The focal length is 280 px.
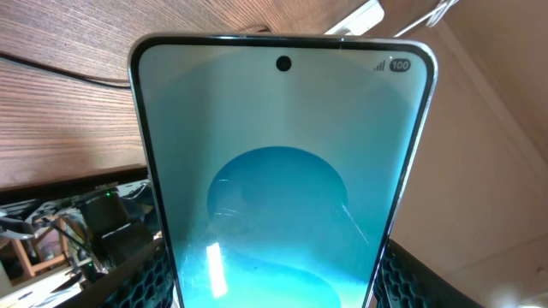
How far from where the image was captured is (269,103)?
0.07m

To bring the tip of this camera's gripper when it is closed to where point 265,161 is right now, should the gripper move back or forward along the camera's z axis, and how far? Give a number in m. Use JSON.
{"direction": "back", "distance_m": 0.018}

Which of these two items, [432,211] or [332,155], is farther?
[432,211]

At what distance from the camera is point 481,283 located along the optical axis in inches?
31.59

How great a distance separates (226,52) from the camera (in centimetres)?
6.5

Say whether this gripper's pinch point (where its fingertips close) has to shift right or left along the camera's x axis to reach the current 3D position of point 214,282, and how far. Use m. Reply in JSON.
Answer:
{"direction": "left", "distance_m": 0.021}

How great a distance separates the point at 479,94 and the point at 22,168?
962 mm

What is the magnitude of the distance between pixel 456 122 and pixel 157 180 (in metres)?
0.88

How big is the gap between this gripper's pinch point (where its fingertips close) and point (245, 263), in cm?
1.0

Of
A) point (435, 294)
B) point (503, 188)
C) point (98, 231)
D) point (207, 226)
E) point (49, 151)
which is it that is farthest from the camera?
point (503, 188)

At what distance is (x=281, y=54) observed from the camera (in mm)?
65

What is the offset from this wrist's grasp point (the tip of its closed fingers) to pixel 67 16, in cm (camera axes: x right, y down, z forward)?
(-13.9, -12.7, 9.0)

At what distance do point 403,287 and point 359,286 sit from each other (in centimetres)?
2.5

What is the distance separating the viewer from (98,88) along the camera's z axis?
0.27 meters

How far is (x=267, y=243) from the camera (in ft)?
0.30

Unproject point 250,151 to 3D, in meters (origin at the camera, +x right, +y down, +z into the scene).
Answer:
(-0.007, -0.001, 0.076)

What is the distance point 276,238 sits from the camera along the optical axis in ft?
0.30

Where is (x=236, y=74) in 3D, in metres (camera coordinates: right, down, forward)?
(-0.009, -0.020, 0.067)

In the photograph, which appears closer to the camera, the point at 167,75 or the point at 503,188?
the point at 167,75

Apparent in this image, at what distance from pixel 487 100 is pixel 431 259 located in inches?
18.85

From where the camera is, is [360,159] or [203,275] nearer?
[360,159]

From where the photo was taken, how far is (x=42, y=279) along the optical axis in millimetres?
1560

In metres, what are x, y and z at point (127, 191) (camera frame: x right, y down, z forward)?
(-0.284, 0.070, 0.532)

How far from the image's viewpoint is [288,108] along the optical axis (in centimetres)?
7.1

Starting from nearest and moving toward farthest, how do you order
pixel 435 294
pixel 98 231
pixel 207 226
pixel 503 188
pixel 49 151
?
pixel 435 294 → pixel 207 226 → pixel 49 151 → pixel 98 231 → pixel 503 188

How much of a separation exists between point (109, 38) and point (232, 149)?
211 mm

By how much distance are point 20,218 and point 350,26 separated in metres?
0.56
